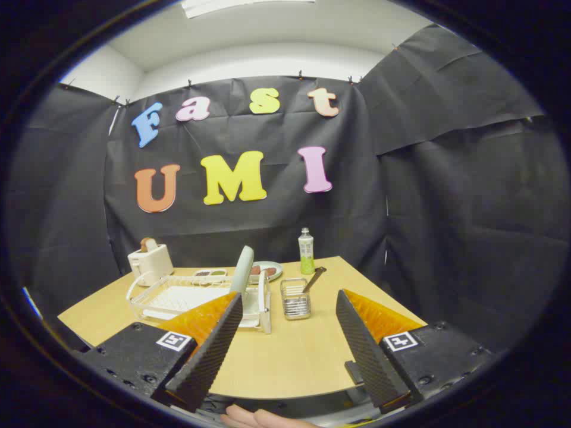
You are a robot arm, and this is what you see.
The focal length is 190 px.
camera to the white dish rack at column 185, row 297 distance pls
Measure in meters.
Approximately 0.524 meters.
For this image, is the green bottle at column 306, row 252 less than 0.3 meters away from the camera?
No.
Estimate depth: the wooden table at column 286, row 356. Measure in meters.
Close to 0.280 meters.
